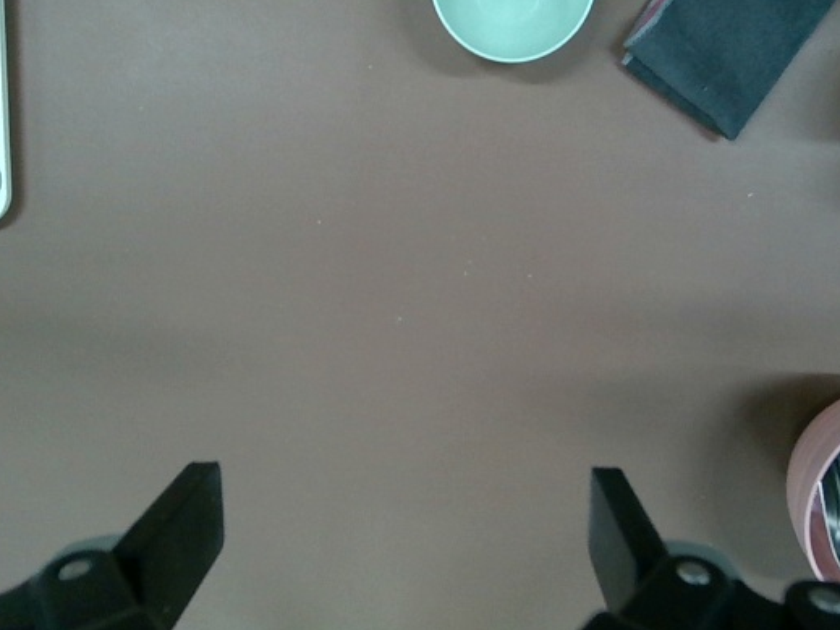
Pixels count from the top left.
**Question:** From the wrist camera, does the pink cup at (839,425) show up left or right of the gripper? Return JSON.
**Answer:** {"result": "right"}

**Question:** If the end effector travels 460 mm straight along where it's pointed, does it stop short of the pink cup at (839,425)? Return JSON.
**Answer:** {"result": false}

